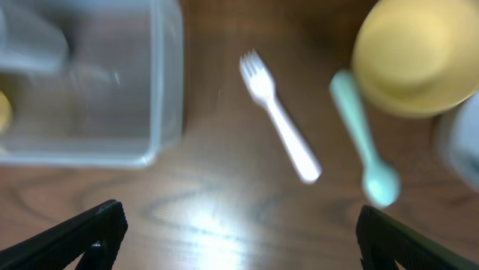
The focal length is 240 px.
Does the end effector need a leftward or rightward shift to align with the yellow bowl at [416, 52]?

right

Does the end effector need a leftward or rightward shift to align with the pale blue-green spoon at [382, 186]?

right

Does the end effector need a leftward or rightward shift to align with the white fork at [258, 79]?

right

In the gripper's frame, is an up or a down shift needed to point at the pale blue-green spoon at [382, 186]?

down

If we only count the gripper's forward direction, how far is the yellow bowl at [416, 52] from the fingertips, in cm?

~20.5 centimetres

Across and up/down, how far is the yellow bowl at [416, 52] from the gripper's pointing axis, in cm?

19.4 centimetres right; 4.3 centimetres up

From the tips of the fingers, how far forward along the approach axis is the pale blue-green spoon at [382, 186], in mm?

~150 millimetres

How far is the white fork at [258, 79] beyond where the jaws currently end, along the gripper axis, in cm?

~21.0 centimetres

